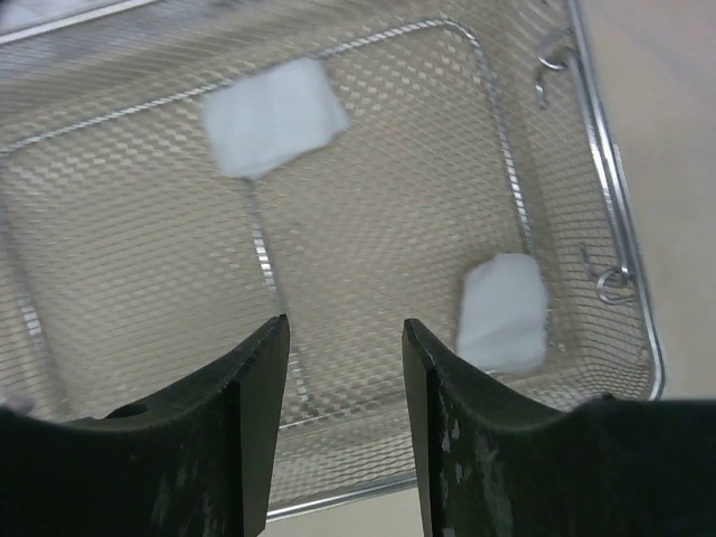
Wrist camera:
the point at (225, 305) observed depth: 265 mm.
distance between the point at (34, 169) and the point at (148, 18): 112 mm.
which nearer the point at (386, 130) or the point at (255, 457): The point at (255, 457).
